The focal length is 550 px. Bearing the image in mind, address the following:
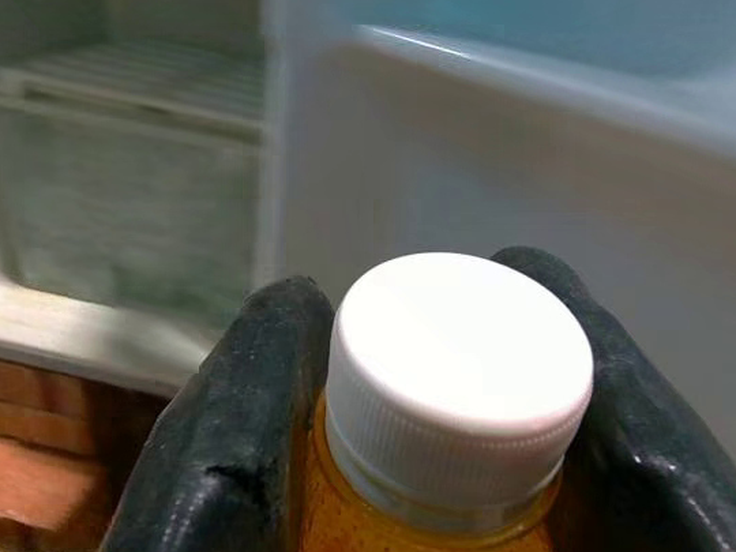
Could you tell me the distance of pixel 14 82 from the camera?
0.511 m

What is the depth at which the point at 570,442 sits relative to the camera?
61 millimetres

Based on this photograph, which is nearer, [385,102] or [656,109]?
[656,109]

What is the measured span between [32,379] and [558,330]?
680mm

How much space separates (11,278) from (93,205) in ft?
0.519

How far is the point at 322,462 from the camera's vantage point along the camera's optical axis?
67 mm

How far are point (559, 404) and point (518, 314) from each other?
0.013 metres

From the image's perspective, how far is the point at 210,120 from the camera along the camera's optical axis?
489mm

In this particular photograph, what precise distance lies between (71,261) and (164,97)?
22.6 cm

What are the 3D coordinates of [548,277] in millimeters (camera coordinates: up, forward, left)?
(0, 79, -26)

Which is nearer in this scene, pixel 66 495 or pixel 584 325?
pixel 584 325

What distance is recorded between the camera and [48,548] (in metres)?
0.604

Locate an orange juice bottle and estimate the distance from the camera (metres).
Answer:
(449, 402), 0.054 metres

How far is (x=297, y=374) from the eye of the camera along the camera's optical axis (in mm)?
64

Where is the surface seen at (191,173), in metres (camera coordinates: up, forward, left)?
(0.098, 0.522, 0.171)

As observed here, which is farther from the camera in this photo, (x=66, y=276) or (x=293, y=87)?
(x=66, y=276)

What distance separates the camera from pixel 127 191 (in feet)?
1.790

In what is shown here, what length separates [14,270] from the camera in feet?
2.034
